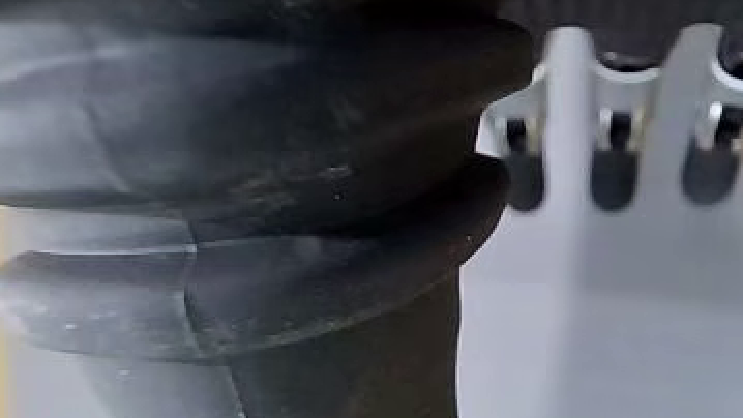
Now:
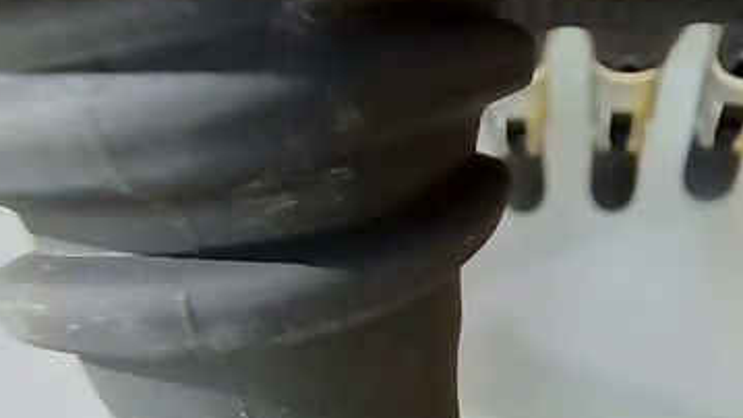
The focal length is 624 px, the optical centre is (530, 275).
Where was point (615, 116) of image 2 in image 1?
on the gripper
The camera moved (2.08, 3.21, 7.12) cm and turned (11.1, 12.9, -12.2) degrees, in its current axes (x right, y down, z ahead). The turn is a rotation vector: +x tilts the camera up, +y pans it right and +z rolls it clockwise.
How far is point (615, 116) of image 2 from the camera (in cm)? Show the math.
In image 1: it moves with the camera, so can't triangulate
Estimated depth ≈ 17.0 cm
